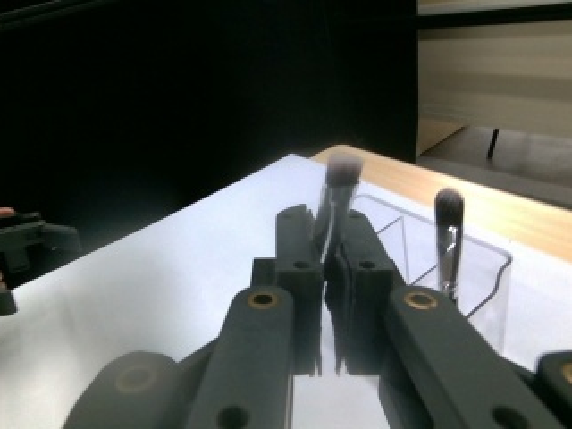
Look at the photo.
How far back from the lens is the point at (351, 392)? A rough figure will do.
Roughly 281 mm.
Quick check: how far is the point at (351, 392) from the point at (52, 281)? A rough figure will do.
I'd say 426 mm.
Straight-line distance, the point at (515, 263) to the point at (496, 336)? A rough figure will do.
Close to 133 mm.
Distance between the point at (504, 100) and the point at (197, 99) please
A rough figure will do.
~1088 mm
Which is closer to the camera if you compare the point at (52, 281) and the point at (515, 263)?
The point at (515, 263) is closer.
